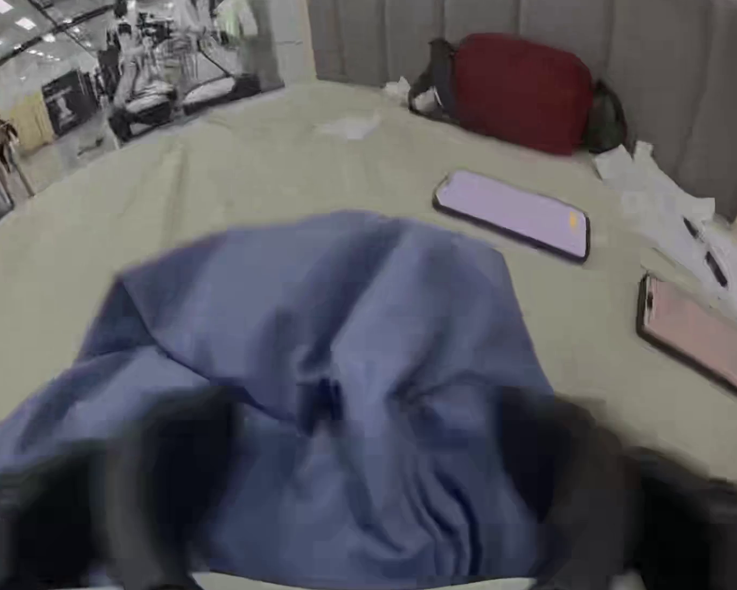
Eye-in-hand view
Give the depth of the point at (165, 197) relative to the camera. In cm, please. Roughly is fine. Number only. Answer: 32
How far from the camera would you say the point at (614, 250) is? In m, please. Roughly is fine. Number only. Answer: 0.23
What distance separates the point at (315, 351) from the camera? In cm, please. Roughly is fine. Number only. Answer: 14
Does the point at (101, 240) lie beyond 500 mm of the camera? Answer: Nope
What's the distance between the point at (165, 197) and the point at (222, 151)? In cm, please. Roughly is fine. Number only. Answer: 14
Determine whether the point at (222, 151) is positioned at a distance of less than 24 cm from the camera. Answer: Nope
